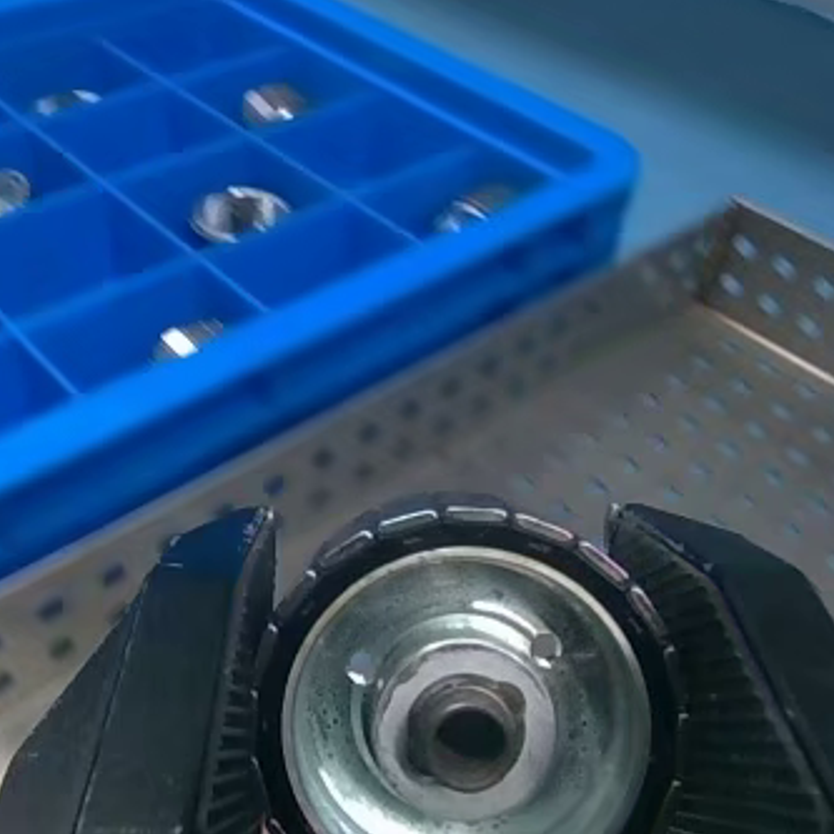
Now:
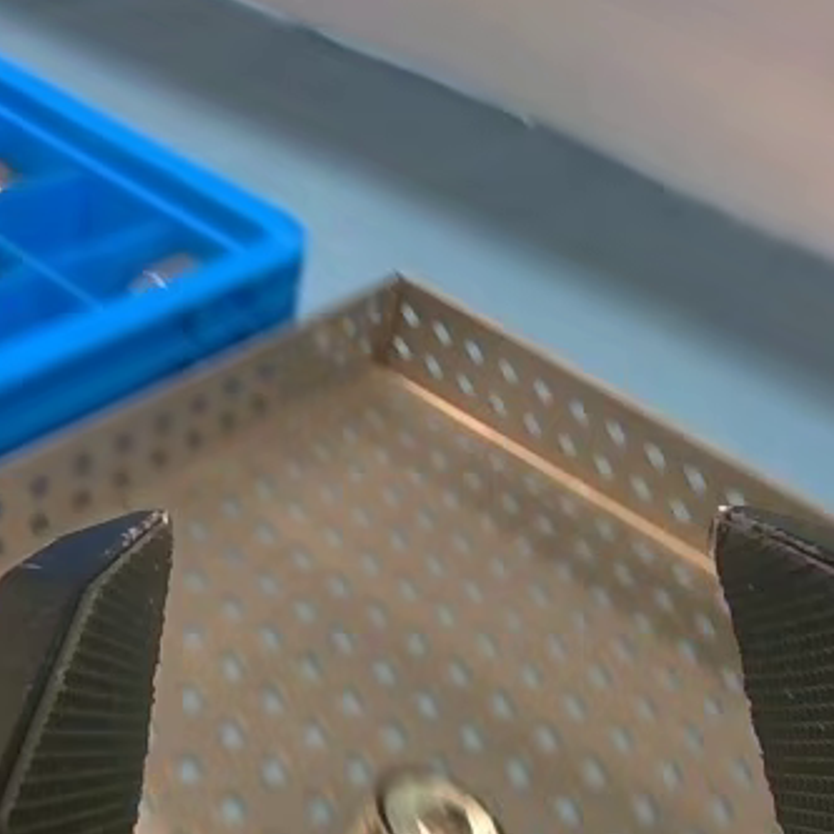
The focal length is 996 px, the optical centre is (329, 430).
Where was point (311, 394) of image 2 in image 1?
[632, 336]
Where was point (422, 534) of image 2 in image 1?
[770, 497]
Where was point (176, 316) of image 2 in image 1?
[503, 251]
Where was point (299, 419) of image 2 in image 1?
[620, 363]
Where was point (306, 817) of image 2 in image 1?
hidden
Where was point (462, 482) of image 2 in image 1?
[809, 437]
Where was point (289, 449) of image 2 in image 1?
[612, 397]
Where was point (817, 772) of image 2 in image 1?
on the gripper
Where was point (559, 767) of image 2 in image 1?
out of view
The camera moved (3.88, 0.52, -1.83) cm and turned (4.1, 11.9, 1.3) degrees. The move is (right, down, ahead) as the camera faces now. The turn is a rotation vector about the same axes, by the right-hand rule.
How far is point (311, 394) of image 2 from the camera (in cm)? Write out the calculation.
In image 1: (632, 336)
Lens distortion: small
Without the rotation = (632, 336) rotated by (-4.1, -11.9, -1.3) degrees = (414, 406)
Shift in x = 414 − 311 = 103 px
Pixels from centre = 414 − 329 = 85 px
Depth = (focal length × move right − pixels from centre × move ahead) ÷ shift = (996 × 3.88 − 85 × (-1.83)) ÷ 103 = (3864.48 − (-155.55)) ÷ 103 = 4020.03 ÷ 103 = 39.0 cm
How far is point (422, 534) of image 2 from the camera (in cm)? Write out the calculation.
In image 1: (770, 497)
Lens distortion: small
Without the rotation = (770, 497) rotated by (-4.1, -11.9, -1.3) degrees = (544, 555)
Shift in x = 544 − 422 = 122 px
Pixels from centre = 544 − 329 = 215 px
Depth = (focal length × move right − pixels from centre × move ahead) ÷ shift = (996 × 3.88 − 215 × (-1.83)) ÷ 122 = (3864.48 − (-393.45)) ÷ 122 = 4257.93 ÷ 122 = 34.9 cm
